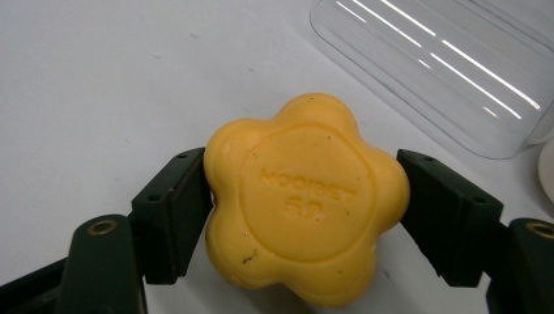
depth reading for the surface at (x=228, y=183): 0.073 m
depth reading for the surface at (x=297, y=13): 0.157 m
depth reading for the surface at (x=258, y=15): 0.154 m
